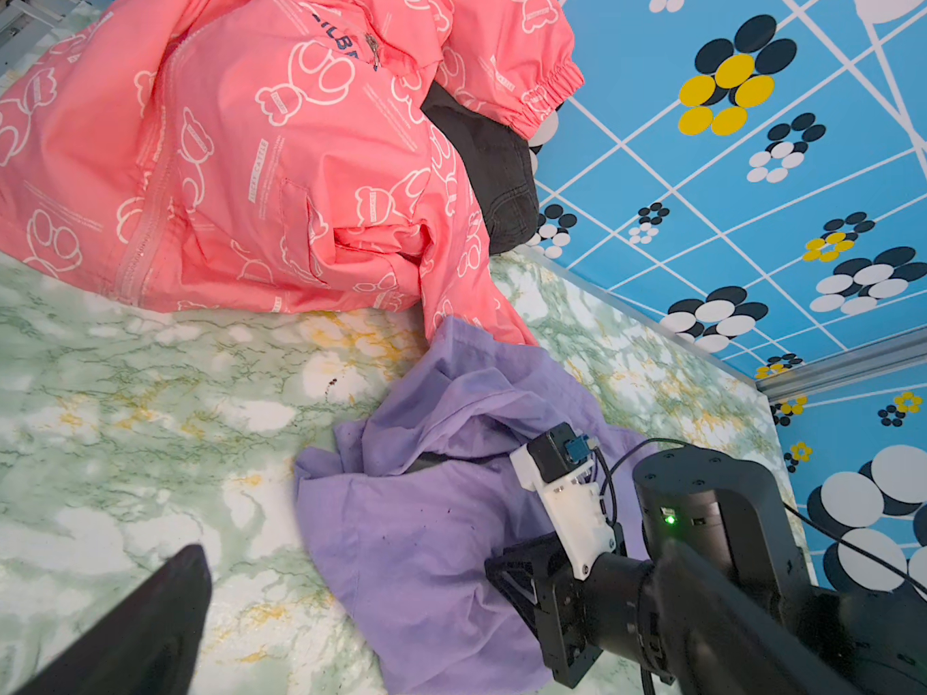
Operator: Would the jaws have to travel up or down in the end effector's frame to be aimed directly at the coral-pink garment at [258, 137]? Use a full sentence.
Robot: For pointing at the coral-pink garment at [258, 137], the required vertical shift in the gripper frame is up.
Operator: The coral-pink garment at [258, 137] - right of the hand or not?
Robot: No
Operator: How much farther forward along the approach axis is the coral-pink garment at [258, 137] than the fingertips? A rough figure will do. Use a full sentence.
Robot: Measured along the approach axis, the fingertips are short of the coral-pink garment at [258, 137] by 24 centimetres.
